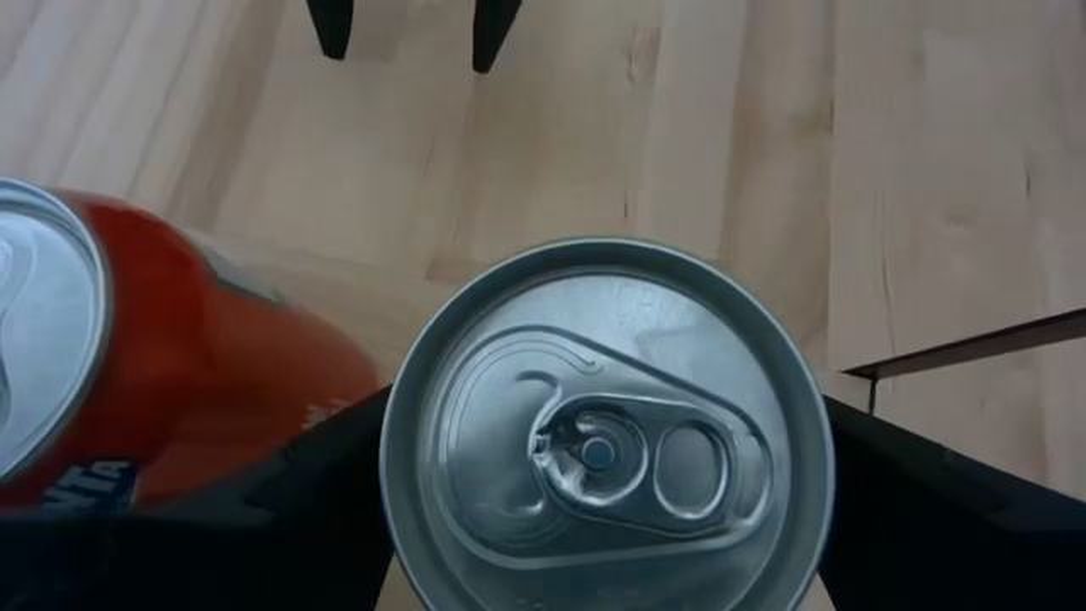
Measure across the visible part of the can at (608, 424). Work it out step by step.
True span ≈ 6.2 cm
Opposite edges: (383, 426), (826, 423)
Span in pixels = √((826 - 383)² + (426 - 423)²) = 443 px
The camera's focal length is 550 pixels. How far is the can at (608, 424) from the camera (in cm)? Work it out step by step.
Depth = focal length × true span / span in pixels = 550 × 6.2 / 443 = 7.7 cm
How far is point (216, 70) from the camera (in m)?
0.295
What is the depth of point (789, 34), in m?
0.291
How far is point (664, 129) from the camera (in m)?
0.278
